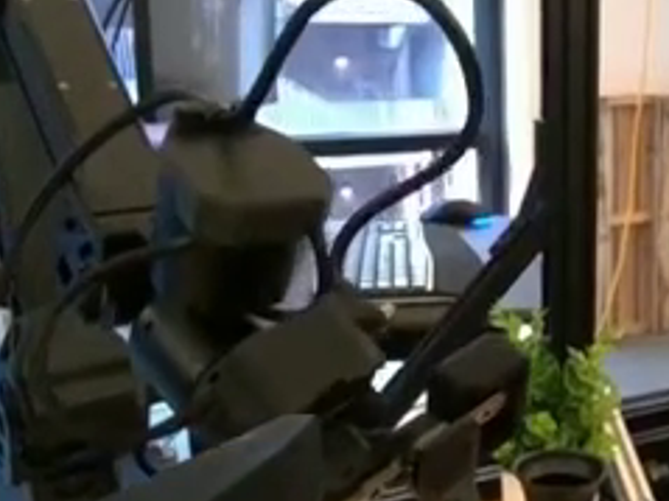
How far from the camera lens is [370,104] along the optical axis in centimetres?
356.2

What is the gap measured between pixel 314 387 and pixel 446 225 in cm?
107.6

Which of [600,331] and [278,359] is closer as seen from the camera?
[278,359]

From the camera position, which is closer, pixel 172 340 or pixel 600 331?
pixel 172 340

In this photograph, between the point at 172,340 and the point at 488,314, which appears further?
the point at 488,314

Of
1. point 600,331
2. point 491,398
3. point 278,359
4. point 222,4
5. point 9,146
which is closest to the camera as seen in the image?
point 278,359

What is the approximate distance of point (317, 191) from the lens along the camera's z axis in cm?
37.2

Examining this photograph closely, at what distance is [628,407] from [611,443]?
24.0cm

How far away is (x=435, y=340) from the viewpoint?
665 millimetres

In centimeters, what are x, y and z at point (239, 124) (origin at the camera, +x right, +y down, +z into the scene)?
(-3.6, -5.1, 39.4)

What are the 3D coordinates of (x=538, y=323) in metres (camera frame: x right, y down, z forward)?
(0.146, 0.052, 0.638)

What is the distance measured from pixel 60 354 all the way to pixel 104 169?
193 mm

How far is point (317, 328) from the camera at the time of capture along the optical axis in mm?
341

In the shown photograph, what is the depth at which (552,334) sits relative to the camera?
26.73 inches

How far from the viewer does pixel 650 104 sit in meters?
3.516

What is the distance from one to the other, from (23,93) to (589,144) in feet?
1.214

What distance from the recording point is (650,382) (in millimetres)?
3122

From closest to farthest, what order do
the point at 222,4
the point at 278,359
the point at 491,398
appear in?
1. the point at 278,359
2. the point at 491,398
3. the point at 222,4

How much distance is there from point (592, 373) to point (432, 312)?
40.7 cm

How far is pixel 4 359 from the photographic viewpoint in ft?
2.094

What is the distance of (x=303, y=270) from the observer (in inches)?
15.16

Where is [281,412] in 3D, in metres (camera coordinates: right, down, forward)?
(-0.017, 0.057, 0.331)

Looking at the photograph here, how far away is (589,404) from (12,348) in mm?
367
